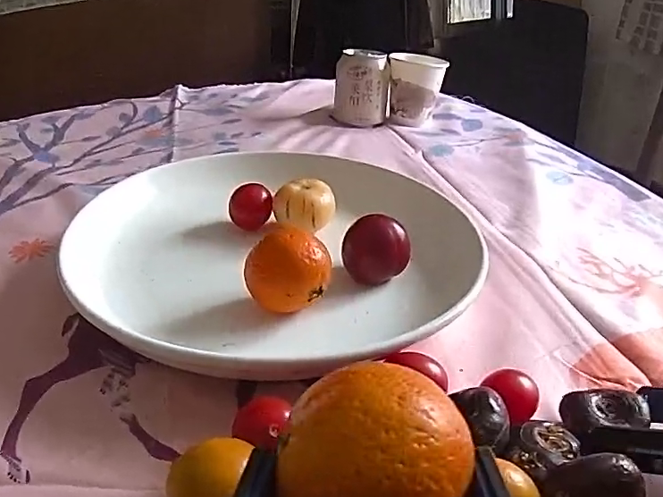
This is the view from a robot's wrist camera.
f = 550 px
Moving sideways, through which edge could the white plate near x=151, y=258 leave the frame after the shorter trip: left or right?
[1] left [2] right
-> 1
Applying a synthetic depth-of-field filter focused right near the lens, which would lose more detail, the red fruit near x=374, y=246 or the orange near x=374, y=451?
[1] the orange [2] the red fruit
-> 2
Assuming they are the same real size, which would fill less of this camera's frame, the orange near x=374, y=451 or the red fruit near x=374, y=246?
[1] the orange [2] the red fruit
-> 2
